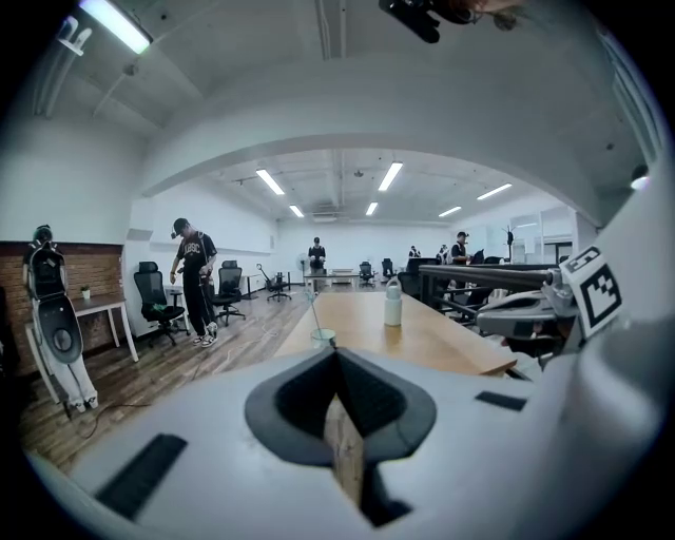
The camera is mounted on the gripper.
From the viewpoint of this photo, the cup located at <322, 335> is 45 cm away.
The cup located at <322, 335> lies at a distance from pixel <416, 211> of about 636 cm.
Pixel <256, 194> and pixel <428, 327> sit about 517 cm from each other.
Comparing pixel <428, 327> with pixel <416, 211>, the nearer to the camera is pixel <428, 327>.
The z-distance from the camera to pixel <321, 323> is 76 cm.
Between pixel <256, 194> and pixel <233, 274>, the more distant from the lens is pixel <256, 194>.
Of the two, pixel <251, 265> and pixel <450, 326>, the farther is pixel <251, 265>.
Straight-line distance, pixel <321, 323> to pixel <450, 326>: 63 cm.
